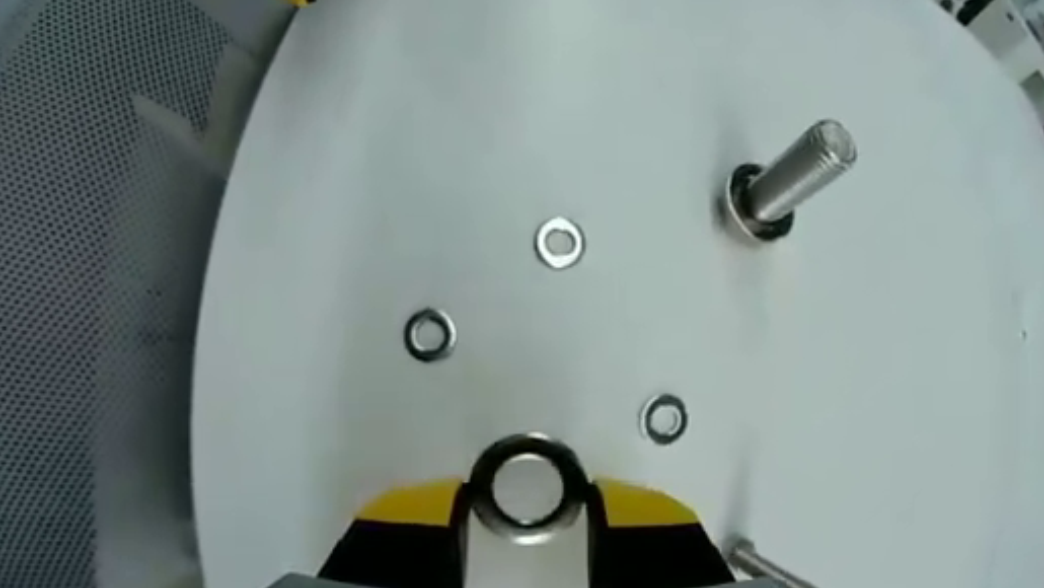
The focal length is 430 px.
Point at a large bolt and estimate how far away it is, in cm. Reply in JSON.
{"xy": [763, 195], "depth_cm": 14.4}
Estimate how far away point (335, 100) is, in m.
0.177
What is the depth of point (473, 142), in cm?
17.3
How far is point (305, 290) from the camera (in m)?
0.158
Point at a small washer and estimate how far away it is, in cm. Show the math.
Location: (428, 317)
Opposite edges: (429, 309), (429, 361)
Size in pixels = 361 - 309 = 52 px
Physical size ≈ 1.9 cm
Distance from the camera = focal length × physical size / size in pixels = 430 × 1.9 / 52 = 15.7 cm
